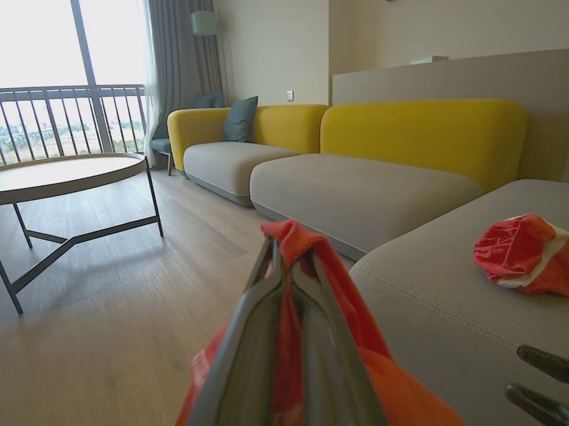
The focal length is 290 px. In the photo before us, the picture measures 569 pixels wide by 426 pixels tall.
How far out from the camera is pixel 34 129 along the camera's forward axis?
269.7 centimetres

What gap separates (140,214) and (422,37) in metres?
2.14

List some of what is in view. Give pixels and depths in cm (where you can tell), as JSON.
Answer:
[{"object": "crumpled red-and-white garment", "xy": [536, 254], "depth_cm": 42.4}, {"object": "round table", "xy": [38, 177]}]

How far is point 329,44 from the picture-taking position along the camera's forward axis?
2046 mm

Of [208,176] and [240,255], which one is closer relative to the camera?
[240,255]

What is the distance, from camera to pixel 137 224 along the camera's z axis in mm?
1520

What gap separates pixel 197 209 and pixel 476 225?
1.67 metres

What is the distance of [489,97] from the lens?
1321 mm

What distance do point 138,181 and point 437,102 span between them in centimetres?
251.3

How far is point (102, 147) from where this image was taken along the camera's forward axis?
3061 mm

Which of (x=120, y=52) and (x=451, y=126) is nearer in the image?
(x=451, y=126)

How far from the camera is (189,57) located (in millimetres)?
3081

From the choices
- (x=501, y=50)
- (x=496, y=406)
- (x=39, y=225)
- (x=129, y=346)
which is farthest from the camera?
(x=39, y=225)

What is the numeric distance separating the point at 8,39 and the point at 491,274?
366.4 cm

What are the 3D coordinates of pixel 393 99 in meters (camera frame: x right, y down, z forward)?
(0.668, -0.706, 1.734)

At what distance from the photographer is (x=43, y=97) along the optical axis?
2.66 m

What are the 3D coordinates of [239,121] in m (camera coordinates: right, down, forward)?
(-0.397, -0.799, 2.511)

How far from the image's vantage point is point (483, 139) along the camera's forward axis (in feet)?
3.76
